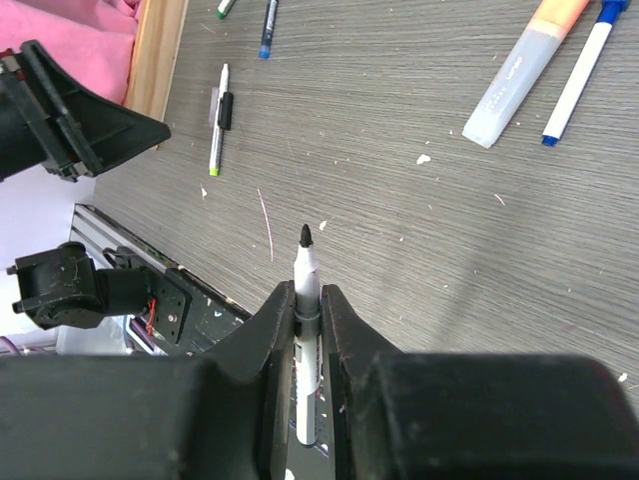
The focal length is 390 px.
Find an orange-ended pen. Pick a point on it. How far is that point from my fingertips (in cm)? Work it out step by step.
Where the fingertips would meet: at (308, 291), depth ≈ 14.9 cm
Orange-ended pen: at (555, 17), depth ≈ 23.0 cm
Forward = object depth − fingertip depth = 23.0 − 14.9 = 8.1 cm
Right of the fingertips ≈ 14.5 cm
Down from the fingertips ≈ -15.2 cm
Total distance = √(forward² + right² + down²) = √(8.1² + 14.5² + (-15.2)²) = 22.5 cm
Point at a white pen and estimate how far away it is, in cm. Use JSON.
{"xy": [307, 265], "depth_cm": 12.0}
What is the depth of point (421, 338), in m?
0.293
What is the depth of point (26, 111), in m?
0.275
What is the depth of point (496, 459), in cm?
2.9
